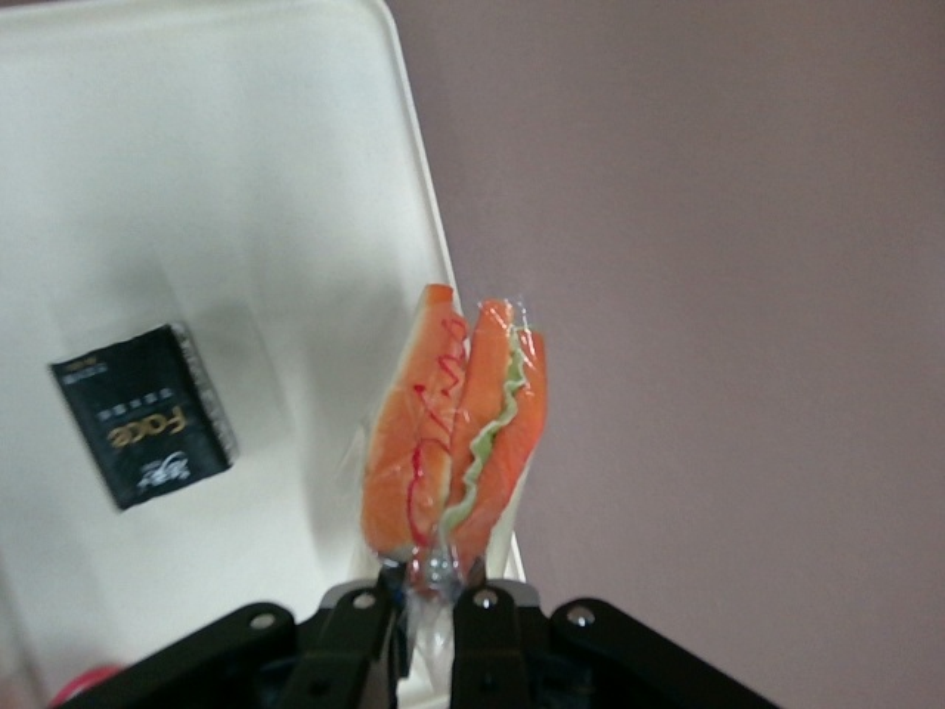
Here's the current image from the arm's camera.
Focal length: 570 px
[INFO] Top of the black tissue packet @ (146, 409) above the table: 3.2 cm
